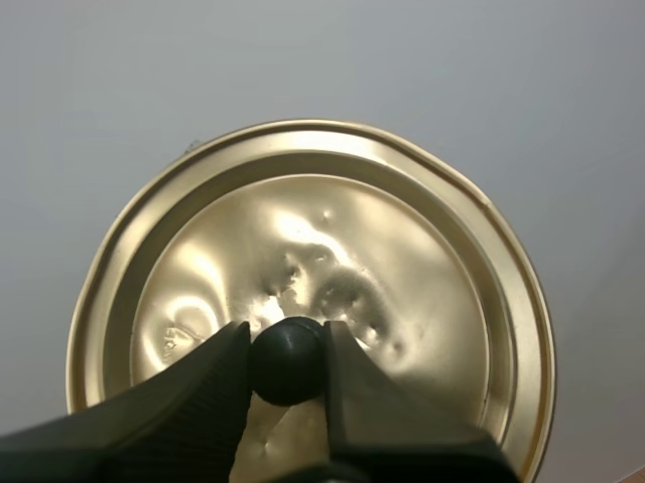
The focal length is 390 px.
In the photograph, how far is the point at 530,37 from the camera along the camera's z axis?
0.355m

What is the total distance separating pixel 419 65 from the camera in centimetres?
36.2

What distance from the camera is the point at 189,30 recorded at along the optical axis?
1.173ft

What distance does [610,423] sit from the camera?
0.469 metres

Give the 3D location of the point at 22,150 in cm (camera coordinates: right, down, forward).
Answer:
(-28.8, -8.5, 36.4)

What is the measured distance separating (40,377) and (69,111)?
0.921 feet

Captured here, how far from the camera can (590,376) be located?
1.435 ft

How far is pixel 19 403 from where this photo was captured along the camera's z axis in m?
0.418

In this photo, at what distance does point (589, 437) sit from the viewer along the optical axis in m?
0.470

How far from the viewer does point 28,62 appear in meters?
0.358

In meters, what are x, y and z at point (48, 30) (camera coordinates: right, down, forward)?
(-0.259, -0.194, 0.358)

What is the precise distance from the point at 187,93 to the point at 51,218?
18.0cm

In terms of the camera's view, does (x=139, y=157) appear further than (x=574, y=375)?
No

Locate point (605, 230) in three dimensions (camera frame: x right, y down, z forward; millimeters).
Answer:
(269, -9, 378)

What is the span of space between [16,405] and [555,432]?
60.7 centimetres

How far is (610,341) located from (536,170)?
0.222 metres

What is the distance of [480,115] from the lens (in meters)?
0.363

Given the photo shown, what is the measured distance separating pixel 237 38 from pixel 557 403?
1.687ft

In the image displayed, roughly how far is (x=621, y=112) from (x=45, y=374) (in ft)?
2.066
